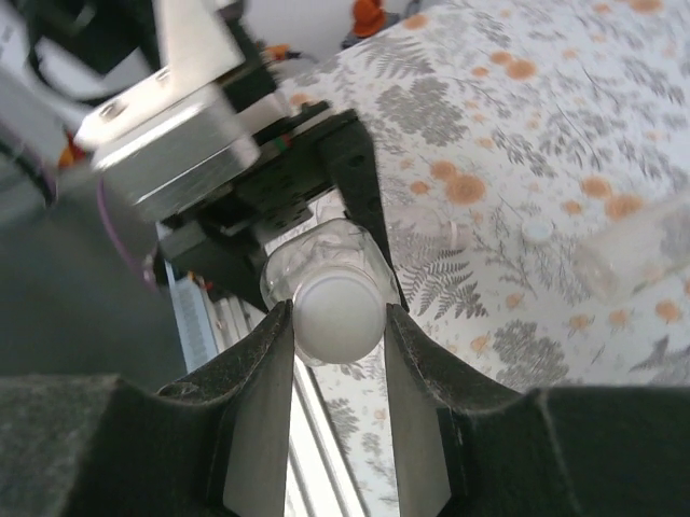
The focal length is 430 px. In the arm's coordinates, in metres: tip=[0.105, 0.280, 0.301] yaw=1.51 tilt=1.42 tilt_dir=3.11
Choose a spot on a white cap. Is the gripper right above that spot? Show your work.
White cap: pixel (336, 307)
Spot straight below the gripper: (342, 311)
Gap right in the picture: about 0.000 m
Gap up in the picture: about -0.002 m
Picture right, in the arm's axes = (cos(yaw), sin(yaw)) = (cos(1.51), sin(1.51)) = (0.061, 0.998)
Picture up, in the arm's axes = (-sin(yaw), cos(yaw)) = (-0.998, 0.061)
Move = gap right * picture right + gap up * picture up = 0.000 * (0.061, 0.998) + (-0.002) * (-0.998, 0.061) = (0.002, 0.000) m
New position = tip + move = (0.105, 0.280) + (0.002, 0.000) = (0.107, 0.280) m
Length of the move = sqrt(0.002^2 + 0.000^2) = 0.002 m
Lined up (within 0.02 m)? 0.002 < 0.02, so yes
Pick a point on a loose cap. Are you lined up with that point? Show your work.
Loose cap: pixel (536, 229)
Spot straight below the gripper: (342, 311)
Gap right in the picture: about 0.154 m
Gap up in the picture: about 0.205 m
Picture right, in the arm's axes = (cos(yaw), sin(yaw)) = (cos(1.51), sin(1.51)) = (0.061, 0.998)
Picture up, in the arm's axes = (-sin(yaw), cos(yaw)) = (-0.998, 0.061)
Move = gap right * picture right + gap up * picture up = 0.154 * (0.061, 0.998) + 0.205 * (-0.998, 0.061) = (-0.195, 0.166) m
New position = tip + move = (0.105, 0.280) + (-0.195, 0.166) = (-0.090, 0.446) m
Length of the move = sqrt((-0.195)^2 + 0.166^2) = 0.256 m
Lined up (within 0.02 m)? 0.256 >= 0.02, so no
